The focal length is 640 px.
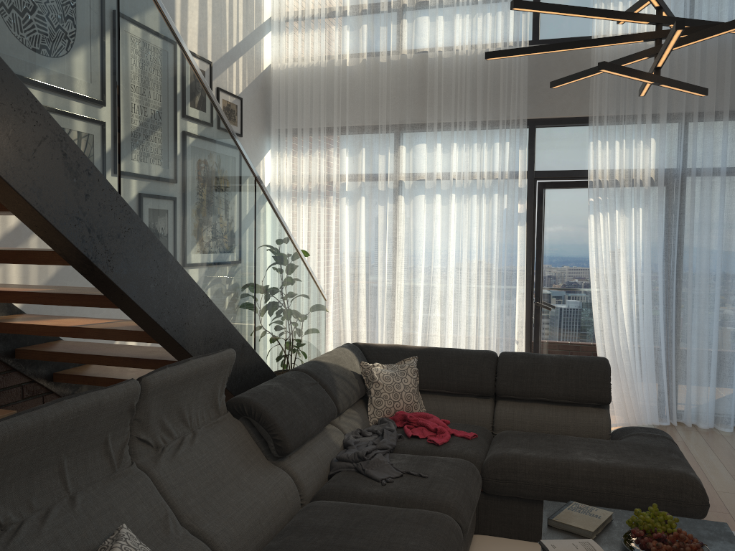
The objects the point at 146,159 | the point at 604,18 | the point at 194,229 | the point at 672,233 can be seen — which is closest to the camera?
the point at 604,18

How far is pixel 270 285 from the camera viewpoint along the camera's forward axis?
3431 millimetres

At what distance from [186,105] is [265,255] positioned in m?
0.98

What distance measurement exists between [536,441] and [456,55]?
3.53m

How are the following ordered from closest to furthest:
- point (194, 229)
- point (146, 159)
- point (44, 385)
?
point (146, 159) < point (194, 229) < point (44, 385)

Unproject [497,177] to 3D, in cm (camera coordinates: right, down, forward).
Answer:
(112, -84, 545)

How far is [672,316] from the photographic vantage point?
4975 millimetres

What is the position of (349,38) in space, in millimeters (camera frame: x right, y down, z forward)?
(-160, -2073, 5562)

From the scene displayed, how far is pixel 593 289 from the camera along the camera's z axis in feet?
16.6

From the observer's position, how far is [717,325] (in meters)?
4.92

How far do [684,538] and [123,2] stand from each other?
8.77 ft

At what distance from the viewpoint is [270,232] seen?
3.42 metres

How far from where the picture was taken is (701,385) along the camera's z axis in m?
4.93

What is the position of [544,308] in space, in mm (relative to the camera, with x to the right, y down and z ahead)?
(1563, 289, 5624)

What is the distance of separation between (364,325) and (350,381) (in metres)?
2.25

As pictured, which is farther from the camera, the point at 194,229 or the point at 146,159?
the point at 194,229

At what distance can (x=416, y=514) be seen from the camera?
239 cm

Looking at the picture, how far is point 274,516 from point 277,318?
1329mm

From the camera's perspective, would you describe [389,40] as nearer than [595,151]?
No

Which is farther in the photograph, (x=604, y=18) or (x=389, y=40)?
(x=389, y=40)

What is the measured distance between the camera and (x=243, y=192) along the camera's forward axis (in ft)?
10.2

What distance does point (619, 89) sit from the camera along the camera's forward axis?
5104 mm

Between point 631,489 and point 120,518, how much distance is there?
2.18m
